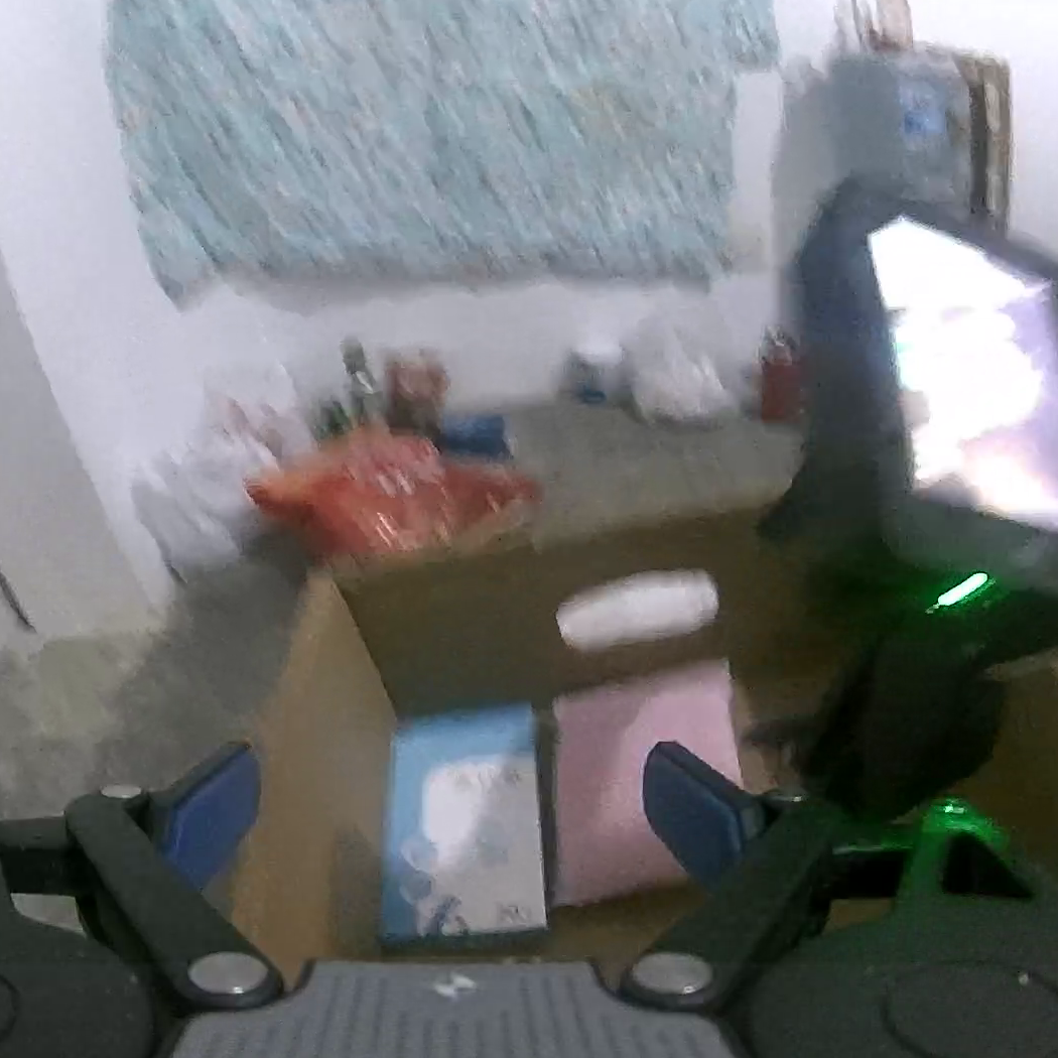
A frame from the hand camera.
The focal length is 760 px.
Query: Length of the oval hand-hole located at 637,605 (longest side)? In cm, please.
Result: 7.9 cm end to end.
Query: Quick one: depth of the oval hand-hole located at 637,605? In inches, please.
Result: Around 13.9 in.
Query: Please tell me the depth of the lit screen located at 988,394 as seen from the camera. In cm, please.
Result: Its depth is about 12.7 cm.
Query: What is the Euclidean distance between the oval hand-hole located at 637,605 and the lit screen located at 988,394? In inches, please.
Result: Around 9.2 in, point to point.
